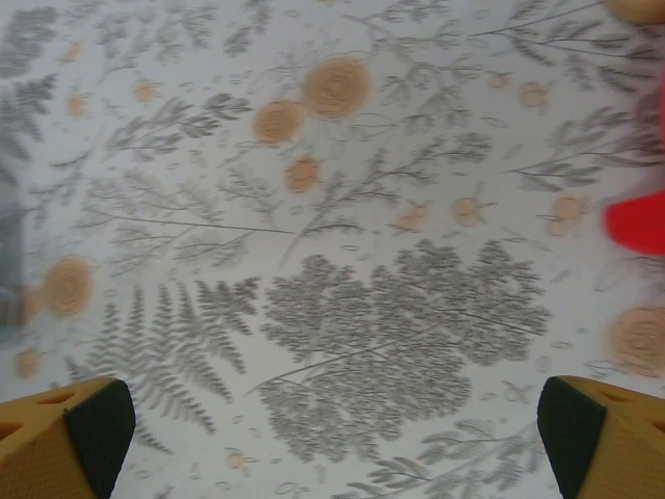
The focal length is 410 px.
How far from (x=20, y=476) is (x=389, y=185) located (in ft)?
0.628

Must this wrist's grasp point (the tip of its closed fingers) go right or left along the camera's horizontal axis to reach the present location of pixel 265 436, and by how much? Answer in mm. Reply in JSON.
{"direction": "left", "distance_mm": 37}

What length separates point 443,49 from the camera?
0.746 ft

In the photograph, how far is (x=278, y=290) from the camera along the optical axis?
230 millimetres

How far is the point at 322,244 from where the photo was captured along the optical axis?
228 mm

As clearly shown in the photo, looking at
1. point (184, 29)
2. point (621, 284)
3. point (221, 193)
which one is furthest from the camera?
point (184, 29)

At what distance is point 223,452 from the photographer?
22.4 centimetres

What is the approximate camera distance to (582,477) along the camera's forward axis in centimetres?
8.0

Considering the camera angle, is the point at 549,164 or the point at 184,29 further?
the point at 184,29

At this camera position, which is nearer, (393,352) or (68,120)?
(393,352)

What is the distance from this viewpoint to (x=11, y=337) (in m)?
0.274

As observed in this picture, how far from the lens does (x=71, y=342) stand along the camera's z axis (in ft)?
0.859

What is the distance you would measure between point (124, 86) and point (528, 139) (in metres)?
0.264

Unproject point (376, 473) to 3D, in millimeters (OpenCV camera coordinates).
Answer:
(21, 111, 201)

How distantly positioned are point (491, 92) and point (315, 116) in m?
0.098

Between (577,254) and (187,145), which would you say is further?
(187,145)

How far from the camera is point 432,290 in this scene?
0.208 metres

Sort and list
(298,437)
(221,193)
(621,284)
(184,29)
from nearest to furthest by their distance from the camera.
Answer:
(621,284), (298,437), (221,193), (184,29)

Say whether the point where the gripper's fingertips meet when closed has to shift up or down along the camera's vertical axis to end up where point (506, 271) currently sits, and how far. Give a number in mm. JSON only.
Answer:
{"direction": "up", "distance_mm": 23}

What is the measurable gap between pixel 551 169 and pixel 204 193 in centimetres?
19.5

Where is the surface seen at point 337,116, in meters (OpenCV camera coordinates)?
(0.002, -0.077, 0.238)

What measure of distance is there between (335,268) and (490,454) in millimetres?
117

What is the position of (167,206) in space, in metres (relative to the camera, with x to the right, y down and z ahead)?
(-0.105, -0.027, 0.259)

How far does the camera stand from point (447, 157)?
0.217 meters

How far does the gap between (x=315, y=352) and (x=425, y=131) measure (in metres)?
0.134

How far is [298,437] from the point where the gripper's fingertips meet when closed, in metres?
0.138

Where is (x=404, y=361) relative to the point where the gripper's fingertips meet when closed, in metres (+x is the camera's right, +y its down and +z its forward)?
(0.035, 0.023, 0.113)
